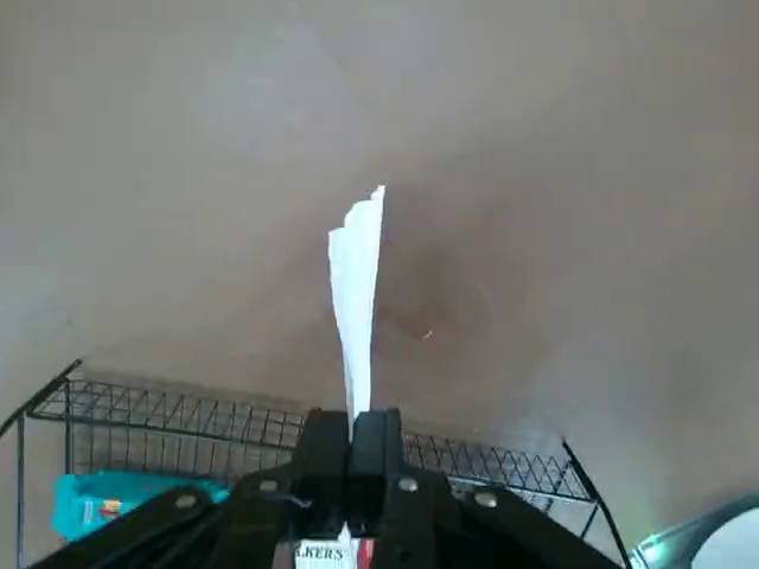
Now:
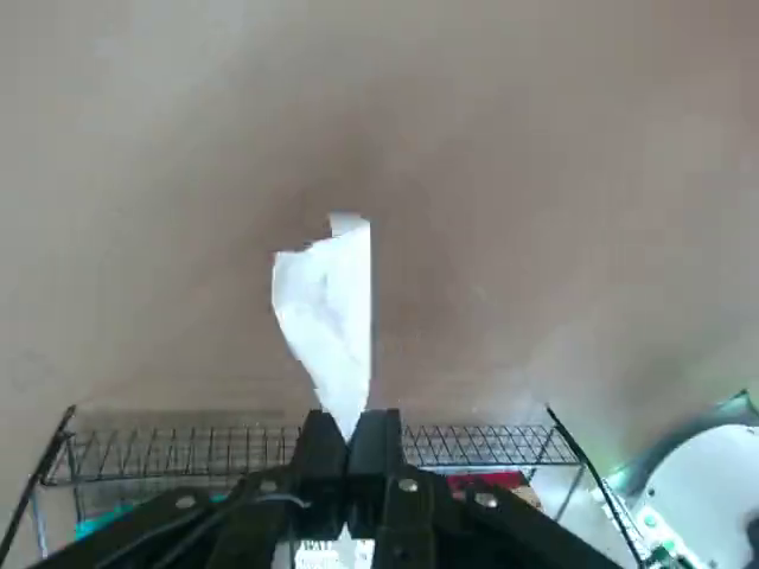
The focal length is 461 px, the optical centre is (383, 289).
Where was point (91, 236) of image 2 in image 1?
[118, 192]
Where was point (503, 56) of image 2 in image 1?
[506, 50]
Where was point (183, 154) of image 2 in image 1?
[203, 123]
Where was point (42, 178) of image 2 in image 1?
[85, 135]
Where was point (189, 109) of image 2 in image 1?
[212, 83]
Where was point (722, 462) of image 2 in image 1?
out of view
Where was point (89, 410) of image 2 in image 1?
[94, 365]
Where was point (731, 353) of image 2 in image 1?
out of view
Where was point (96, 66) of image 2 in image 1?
[140, 41]
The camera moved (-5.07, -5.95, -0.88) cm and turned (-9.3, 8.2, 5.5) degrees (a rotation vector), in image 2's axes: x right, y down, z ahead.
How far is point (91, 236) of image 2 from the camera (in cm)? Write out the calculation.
Same point in image 1: (118, 192)
Lens distortion: small
With the camera's turn undone = (118, 192) rotated by (9.3, -8.2, -5.5) degrees = (-8, 129)
Disparity in y = 129 − 236 = -107 px
Pixels from centre = 129 − 289 = -160 px
Depth = (focal length × move down − pixels from centre × move ahead) ÷ disparity = (461 × (-5.95) − (-160) × (-0.88)) ÷ (-107) = (-2742.95 − 140.8) ÷ (-107) = -2883.75 ÷ (-107) = 27.0 cm
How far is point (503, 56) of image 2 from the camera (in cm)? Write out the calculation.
Same point in image 1: (506, 50)
Lens distortion: small
With the camera's turn undone = (506, 50) rotated by (9.3, -8.2, -5.5) degrees = (418, -56)
Disparity in y = -56 − 56 = -112 px
Pixels from centre = -56 − 289 = -345 px
Depth = (focal length × move down − pixels from centre × move ahead) ÷ disparity = (461 × (-5.95) − (-345) × (-0.88)) ÷ (-112) = (-2742.95 − 303.6) ÷ (-112) = -3046.55 ÷ (-112) = 27.2 cm
